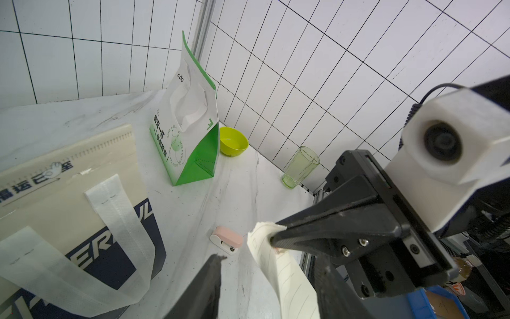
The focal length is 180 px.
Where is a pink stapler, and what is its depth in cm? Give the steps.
Location: (225, 238)
Edge pixels: (214, 230), (239, 247)
Apparent size = √((239 - 214)² + (247 - 230)²) = 30 px
Physical size ≈ 6.4 cm
Depth = focal length · physical size / apparent size = 180 · 6.4 / 30 = 38.4 cm
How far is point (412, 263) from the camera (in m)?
0.128
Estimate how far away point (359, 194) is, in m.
0.133
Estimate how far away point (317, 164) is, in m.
0.591
